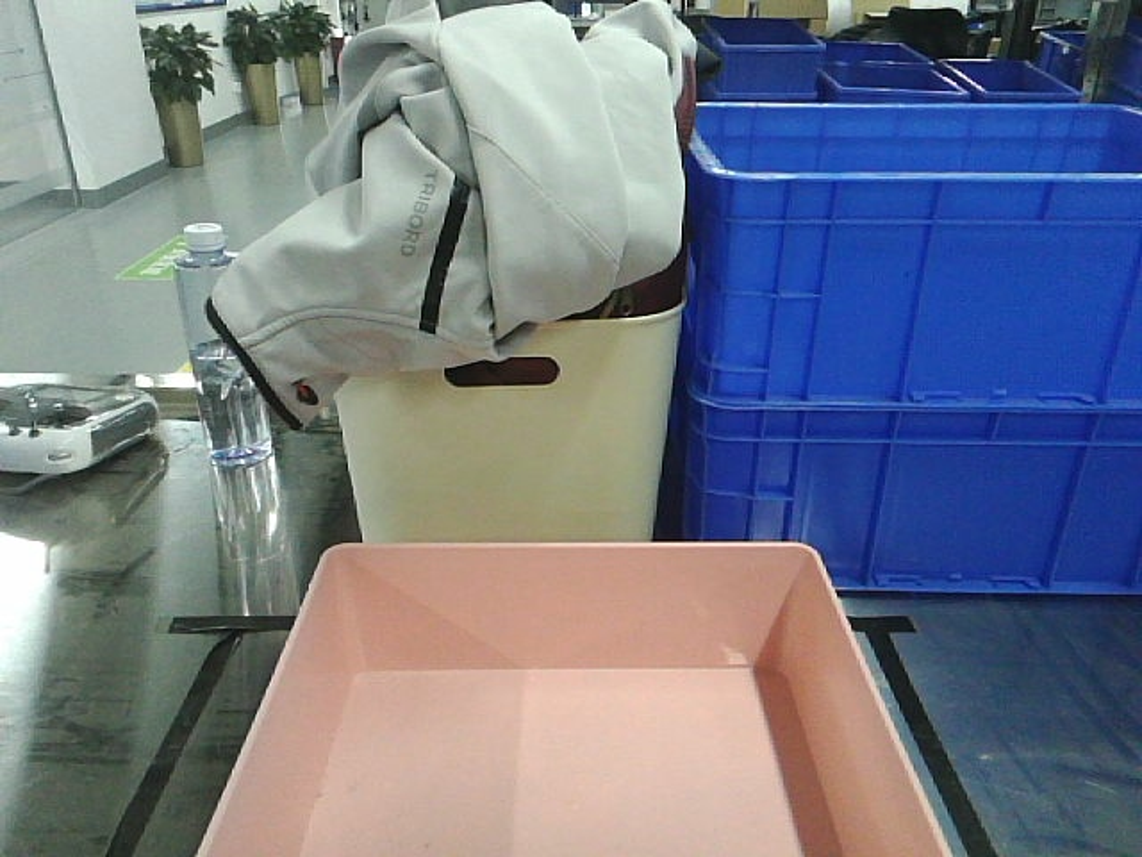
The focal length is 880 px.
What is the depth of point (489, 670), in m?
0.61
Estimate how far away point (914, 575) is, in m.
0.69
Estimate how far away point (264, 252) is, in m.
0.49
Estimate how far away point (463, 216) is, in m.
0.46
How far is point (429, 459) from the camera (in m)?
0.62
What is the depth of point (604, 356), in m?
0.59
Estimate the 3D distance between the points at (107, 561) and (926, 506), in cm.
66.5
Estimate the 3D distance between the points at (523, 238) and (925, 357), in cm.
31.0
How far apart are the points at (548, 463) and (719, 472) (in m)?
0.13
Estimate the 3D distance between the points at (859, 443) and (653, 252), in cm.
23.4
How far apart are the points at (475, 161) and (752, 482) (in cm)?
32.3
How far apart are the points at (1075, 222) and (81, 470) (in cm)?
84.4
